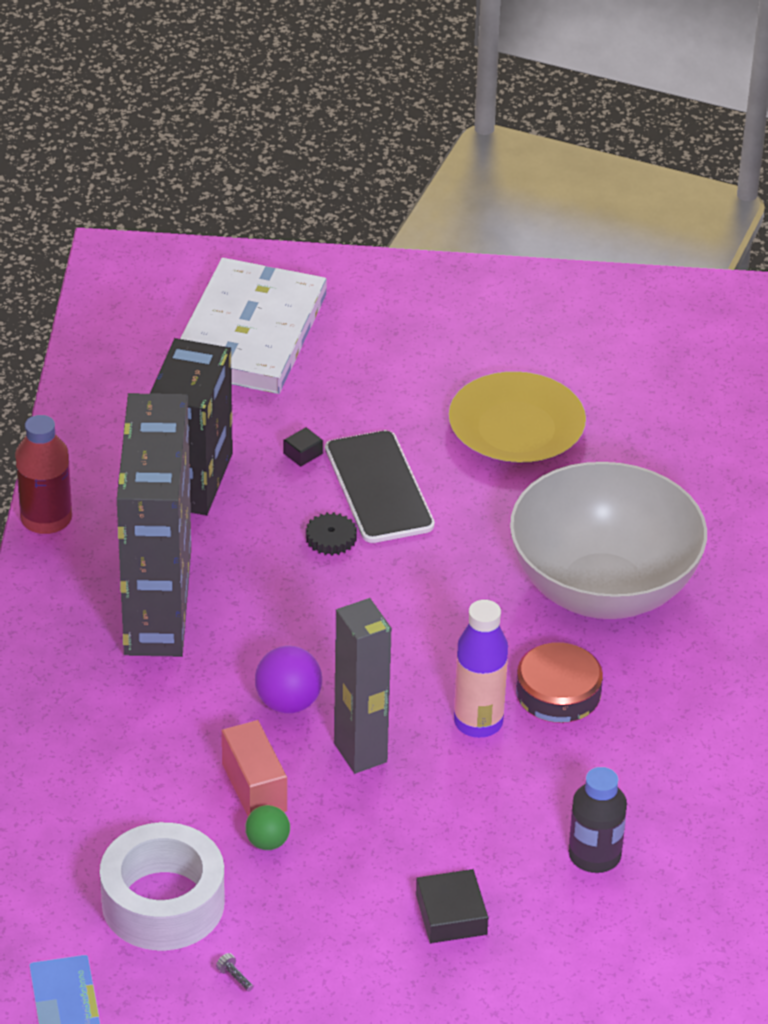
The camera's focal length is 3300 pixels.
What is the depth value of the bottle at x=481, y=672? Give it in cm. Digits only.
318

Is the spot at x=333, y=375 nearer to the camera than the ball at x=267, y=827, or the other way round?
ball at x=267, y=827

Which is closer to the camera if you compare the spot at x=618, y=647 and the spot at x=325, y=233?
spot at x=618, y=647

